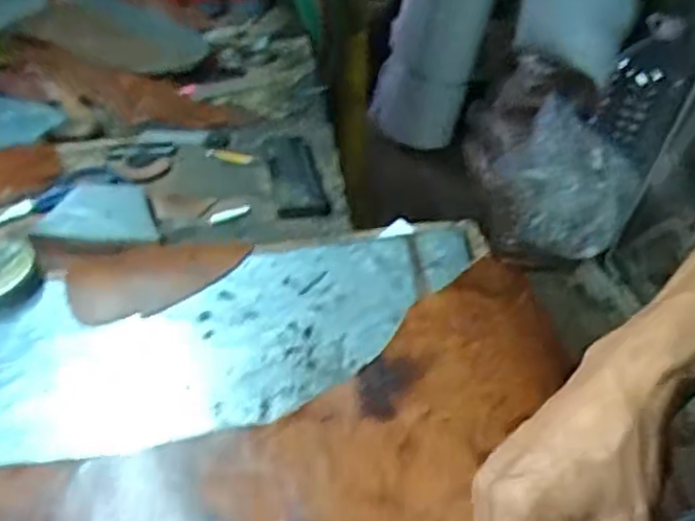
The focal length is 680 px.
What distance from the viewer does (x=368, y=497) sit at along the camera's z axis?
0.449 metres

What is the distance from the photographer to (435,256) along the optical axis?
599 mm

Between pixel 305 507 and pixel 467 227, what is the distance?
307 mm

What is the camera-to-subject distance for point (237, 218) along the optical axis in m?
0.704

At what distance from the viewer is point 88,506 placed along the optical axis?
1.479ft

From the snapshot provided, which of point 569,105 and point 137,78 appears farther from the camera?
point 569,105

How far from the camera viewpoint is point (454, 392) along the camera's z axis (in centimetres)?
49.3

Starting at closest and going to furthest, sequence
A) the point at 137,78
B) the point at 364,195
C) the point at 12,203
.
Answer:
the point at 12,203 < the point at 137,78 < the point at 364,195

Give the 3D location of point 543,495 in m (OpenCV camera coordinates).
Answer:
(0.084, 0.101, 0.292)

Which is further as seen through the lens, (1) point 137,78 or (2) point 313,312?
(1) point 137,78

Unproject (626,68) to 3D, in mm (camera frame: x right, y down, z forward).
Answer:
(693, -477, 1694)

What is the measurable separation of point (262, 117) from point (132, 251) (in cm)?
32.3

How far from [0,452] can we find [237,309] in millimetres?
204

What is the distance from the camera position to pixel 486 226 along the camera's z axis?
5.883 feet

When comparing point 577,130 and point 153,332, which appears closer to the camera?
point 153,332

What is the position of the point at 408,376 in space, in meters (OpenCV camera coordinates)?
(0.045, 0.085, 0.503)

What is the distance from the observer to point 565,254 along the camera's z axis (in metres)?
1.765

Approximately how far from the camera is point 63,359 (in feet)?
1.822

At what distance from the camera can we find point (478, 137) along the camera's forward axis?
2037 mm

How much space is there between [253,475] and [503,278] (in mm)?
272

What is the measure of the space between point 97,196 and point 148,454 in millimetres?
319

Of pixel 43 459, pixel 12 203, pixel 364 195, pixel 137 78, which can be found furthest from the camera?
pixel 364 195

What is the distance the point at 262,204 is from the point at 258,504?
35.2cm
